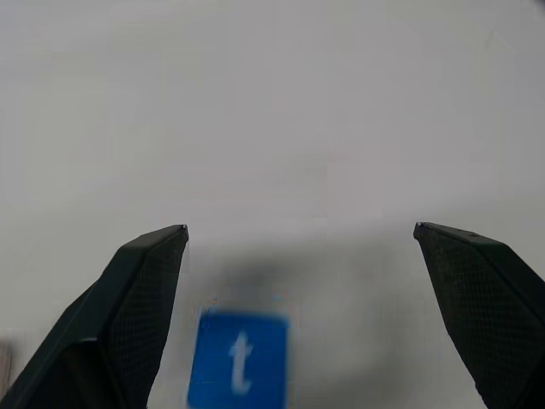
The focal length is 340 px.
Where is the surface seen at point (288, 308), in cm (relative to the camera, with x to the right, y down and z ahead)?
(0.6, 3.6, 11.8)

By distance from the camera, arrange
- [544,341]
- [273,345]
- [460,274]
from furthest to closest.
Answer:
[273,345], [460,274], [544,341]

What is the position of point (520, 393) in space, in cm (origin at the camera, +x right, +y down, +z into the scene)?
(4.6, 3.5, 6.3)

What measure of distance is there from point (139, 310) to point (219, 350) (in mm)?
43

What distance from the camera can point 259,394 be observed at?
9.8cm

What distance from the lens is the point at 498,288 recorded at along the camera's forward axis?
0.216 feet

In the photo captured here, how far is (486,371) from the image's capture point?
7.3 centimetres

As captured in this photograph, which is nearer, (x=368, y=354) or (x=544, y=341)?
(x=544, y=341)

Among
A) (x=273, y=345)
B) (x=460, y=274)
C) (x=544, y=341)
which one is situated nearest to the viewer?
(x=544, y=341)

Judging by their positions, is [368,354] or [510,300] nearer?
[510,300]

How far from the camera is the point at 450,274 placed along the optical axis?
0.276ft

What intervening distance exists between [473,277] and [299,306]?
60 millimetres

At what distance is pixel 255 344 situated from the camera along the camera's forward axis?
0.104m

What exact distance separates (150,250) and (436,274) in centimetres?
7.6

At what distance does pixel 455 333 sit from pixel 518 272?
2.5 centimetres

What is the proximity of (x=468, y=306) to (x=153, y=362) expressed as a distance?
0.072 m

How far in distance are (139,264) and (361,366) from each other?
77 millimetres

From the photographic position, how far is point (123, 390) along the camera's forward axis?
0.202ft

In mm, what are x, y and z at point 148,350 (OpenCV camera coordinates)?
(-27, 31, 72)

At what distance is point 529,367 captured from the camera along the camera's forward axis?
0.062m

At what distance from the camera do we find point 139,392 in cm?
6.7

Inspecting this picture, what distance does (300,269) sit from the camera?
0.125m
